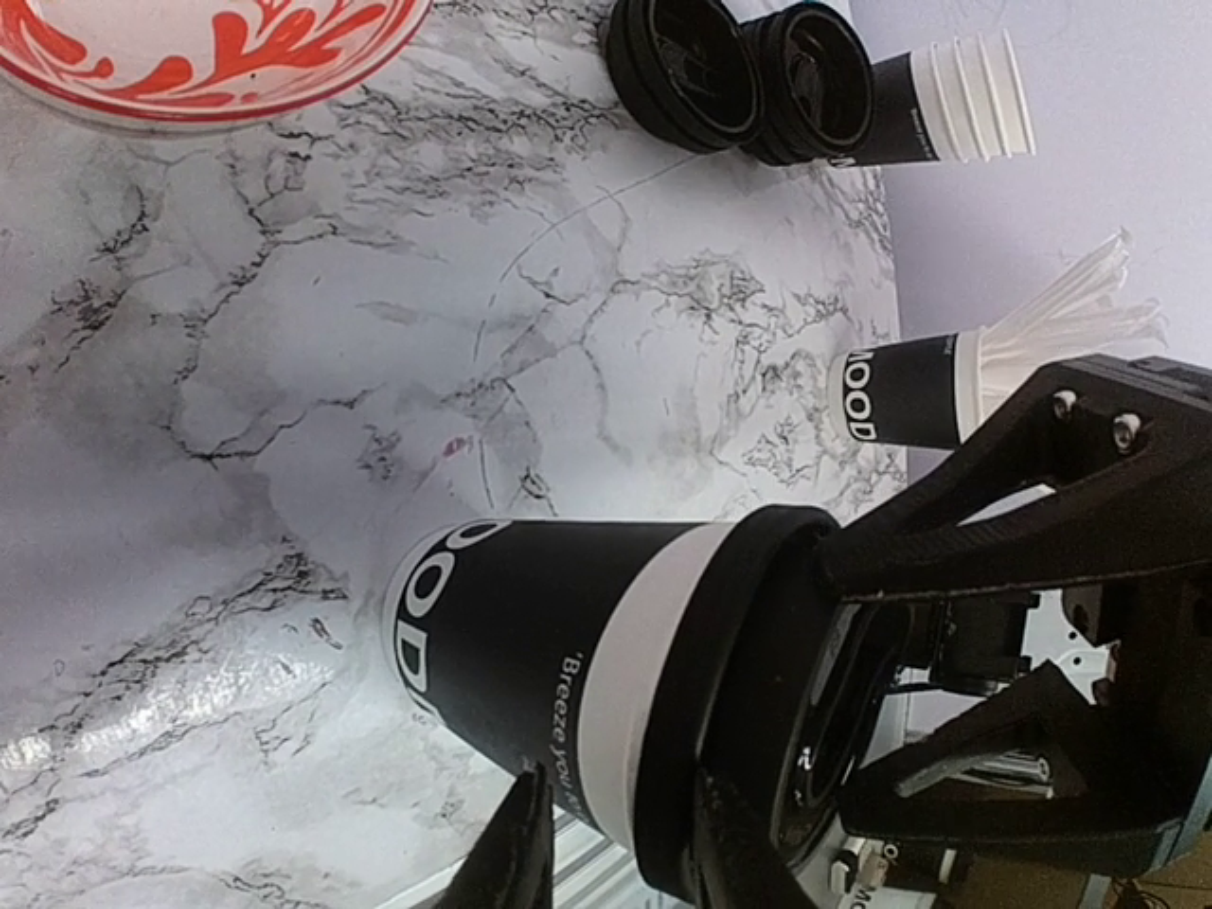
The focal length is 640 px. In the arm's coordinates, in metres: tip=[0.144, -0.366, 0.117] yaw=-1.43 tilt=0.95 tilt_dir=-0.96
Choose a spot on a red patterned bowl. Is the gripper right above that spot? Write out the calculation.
Red patterned bowl: at (137, 65)
Spot straight below the gripper: (326, 650)
Gap right in the picture ≈ -0.060 m
Gap up in the picture ≈ 0.149 m
Picture right, in the arm's axes = (cos(yaw), sin(yaw)) = (cos(-1.43), sin(-1.43)) = (0.140, -0.990)
Picture up, in the arm's axes = (-sin(yaw), cos(yaw)) = (0.990, 0.140)
Move = gap right × picture right + gap up × picture up = -0.060 × (0.140, -0.990) + 0.149 × (0.990, 0.140) = (0.139, 0.080) m
Target = tip + move = (0.144, -0.366) + (0.139, 0.080) = (0.283, -0.286) m
Length of the move = √(0.139² + 0.080²) = 0.160 m
Lined up (within 0.02 m)? 0.160 ≥ 0.02, so no
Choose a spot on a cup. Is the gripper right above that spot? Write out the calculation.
Cup: at (949, 99)
Spot straight below the gripper: (326, 650)
Gap right in the picture ≈ 0.319 m
Gap up in the picture ≈ 0.268 m
Picture right, in the arm's axes = (cos(yaw), sin(yaw)) = (cos(-1.43), sin(-1.43)) = (0.140, -0.990)
Picture up, in the arm's axes = (-sin(yaw), cos(yaw)) = (0.990, 0.140)
Move = gap right × picture right + gap up × picture up = 0.319 × (0.140, -0.990) + 0.268 × (0.990, 0.140) = (0.310, -0.278) m
Target = tip + move = (0.144, -0.366) + (0.310, -0.278) = (0.454, -0.644) m
Length of the move = √(0.310² + (-0.278)²) = 0.416 m
Lined up (within 0.02 m)? 0.416 ≥ 0.02, so no
